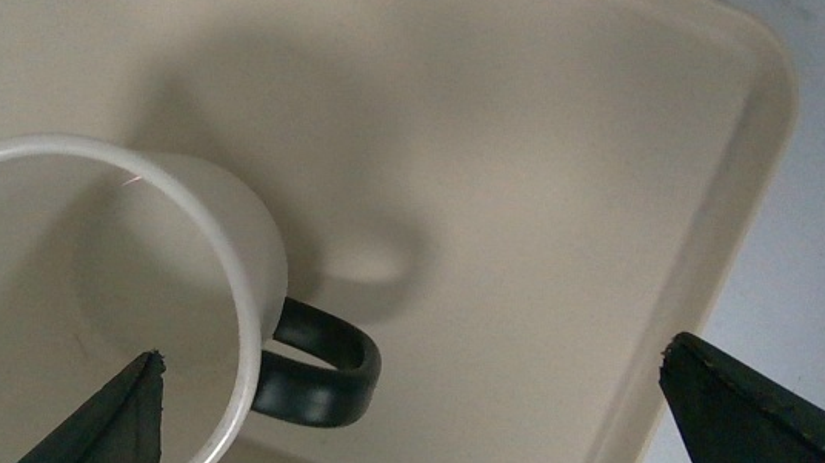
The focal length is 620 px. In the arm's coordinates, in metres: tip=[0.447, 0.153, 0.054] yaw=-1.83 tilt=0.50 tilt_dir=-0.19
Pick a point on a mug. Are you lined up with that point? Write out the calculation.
Mug: pixel (57, 256)
Going straight down, the gripper lands at: (371, 270)
Error right in the image ≈ -0.115 m
Error up in the image ≈ 0.004 m
Image right, in the arm's axes = (cos(yaw), sin(yaw)) = (cos(-1.83), sin(-1.83)) = (-0.256, -0.967)
Image up, in the arm's axes = (-sin(yaw), cos(yaw)) = (0.967, -0.256)
Move = error right × image right + error up × image up = -0.115 × (-0.256, -0.967) + 0.004 × (0.967, -0.256) = (0.033, 0.110) m
New position = tip + move = (0.447, 0.153) + (0.033, 0.110) = (0.480, 0.263) m
Length of the move = √(0.033² + 0.110²) = 0.115 m
Lined up (within 0.02 m)? 0.115 ≥ 0.02, so no
